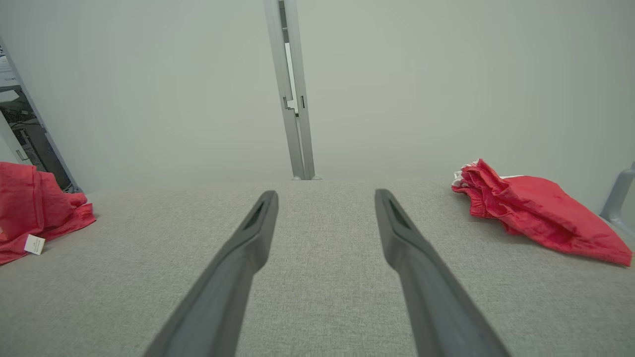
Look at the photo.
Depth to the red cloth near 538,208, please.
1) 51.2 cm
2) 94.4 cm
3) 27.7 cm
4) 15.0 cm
3
